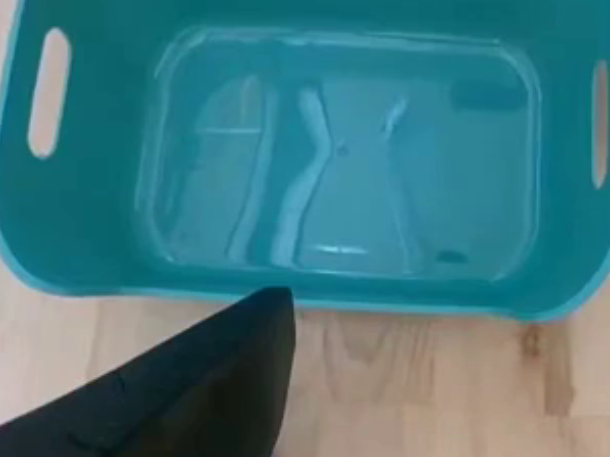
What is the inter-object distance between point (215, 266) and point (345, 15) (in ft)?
0.405

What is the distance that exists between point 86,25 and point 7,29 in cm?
8.6

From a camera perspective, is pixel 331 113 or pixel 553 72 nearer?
pixel 553 72

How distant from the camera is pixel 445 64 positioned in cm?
29.2

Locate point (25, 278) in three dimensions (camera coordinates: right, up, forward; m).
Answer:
(-0.083, -0.015, 0.224)

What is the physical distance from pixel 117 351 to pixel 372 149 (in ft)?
0.451

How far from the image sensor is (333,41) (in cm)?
30.2

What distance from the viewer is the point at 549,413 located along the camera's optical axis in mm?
264

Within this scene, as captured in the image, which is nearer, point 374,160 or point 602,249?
point 602,249

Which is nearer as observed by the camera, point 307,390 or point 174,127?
point 307,390

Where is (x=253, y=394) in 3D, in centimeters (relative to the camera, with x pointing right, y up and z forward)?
(-0.6, -2.2, 9.3)

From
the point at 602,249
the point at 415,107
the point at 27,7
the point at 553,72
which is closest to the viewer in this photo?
the point at 602,249

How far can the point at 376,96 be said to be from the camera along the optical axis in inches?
11.63

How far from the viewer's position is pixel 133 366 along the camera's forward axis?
3.24 inches

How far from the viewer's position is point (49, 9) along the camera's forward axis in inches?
9.97

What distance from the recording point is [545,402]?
0.265 m

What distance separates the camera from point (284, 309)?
105 mm

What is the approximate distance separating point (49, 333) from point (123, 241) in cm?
5.3

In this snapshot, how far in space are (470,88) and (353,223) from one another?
0.262 ft

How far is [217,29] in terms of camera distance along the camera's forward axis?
31.1 centimetres

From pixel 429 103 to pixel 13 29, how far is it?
0.523ft

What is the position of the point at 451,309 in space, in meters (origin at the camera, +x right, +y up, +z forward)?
(0.052, -0.028, 0.228)

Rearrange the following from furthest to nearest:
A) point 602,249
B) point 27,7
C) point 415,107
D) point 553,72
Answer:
point 415,107 → point 553,72 → point 27,7 → point 602,249
